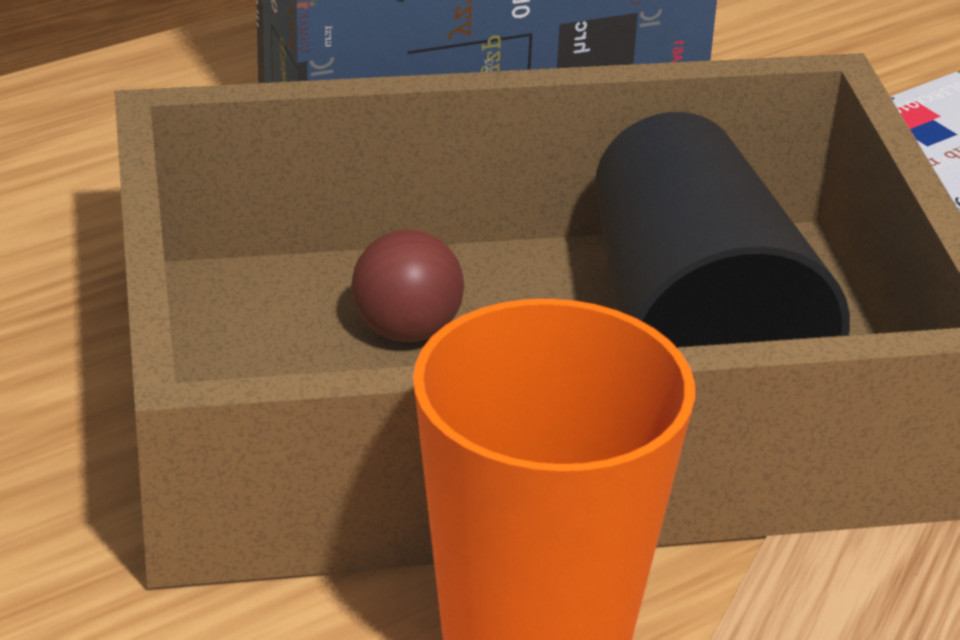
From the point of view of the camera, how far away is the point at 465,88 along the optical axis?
877 millimetres

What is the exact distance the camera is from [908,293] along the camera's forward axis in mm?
840

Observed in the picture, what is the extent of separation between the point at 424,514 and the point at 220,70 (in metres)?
0.350

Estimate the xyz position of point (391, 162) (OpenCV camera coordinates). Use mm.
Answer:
(-35, -62, 890)

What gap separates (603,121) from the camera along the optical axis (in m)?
0.895

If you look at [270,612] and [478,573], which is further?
[270,612]

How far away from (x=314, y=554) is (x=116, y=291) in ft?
0.610

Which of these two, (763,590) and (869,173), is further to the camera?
(869,173)

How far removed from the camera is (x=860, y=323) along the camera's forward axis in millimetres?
884

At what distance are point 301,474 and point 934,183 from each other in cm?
26.7

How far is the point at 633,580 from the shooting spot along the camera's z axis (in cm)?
68.2

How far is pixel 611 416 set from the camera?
71.0cm

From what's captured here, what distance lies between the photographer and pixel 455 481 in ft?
2.143

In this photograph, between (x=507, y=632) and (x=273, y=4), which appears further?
(x=273, y=4)

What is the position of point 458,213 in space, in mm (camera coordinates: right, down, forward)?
(-9, -43, 910)

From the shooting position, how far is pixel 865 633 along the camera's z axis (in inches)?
29.38

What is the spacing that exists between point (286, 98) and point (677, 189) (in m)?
0.158
